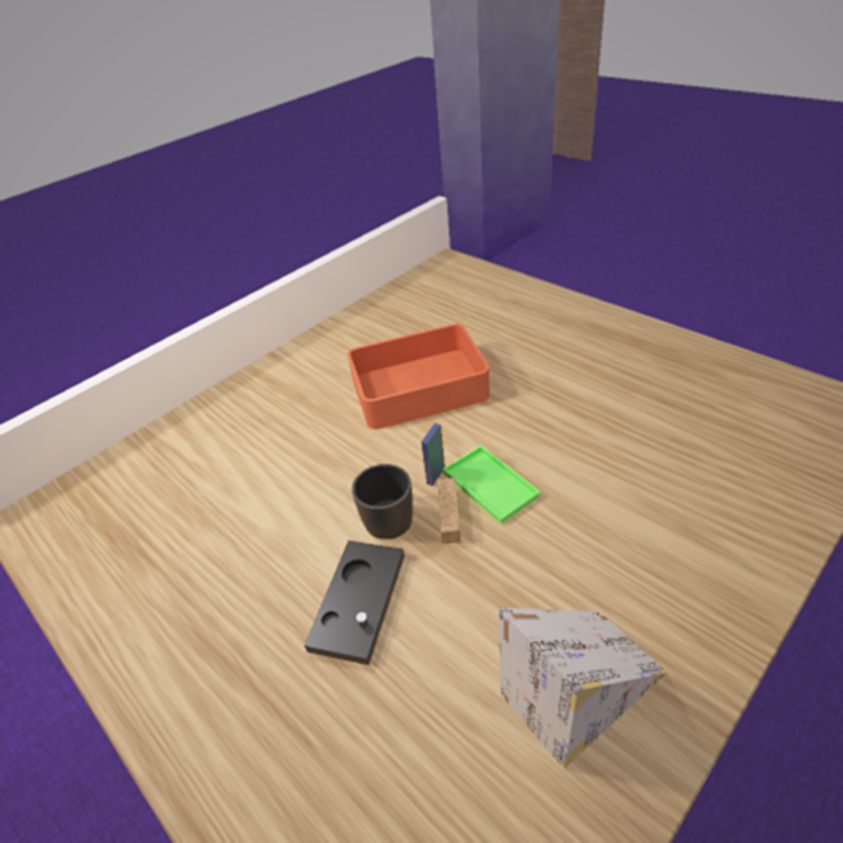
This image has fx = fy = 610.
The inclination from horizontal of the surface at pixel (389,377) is 0 deg.
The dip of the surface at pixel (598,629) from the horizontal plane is 48 deg.
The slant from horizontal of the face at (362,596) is 0 deg.
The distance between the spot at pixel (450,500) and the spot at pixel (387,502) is 9 centimetres.
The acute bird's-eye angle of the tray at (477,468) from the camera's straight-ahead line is 32 deg.
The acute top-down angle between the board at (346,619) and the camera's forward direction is 20 deg.
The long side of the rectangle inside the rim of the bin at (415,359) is 19 centimetres.
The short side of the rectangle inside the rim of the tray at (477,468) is 6 centimetres.
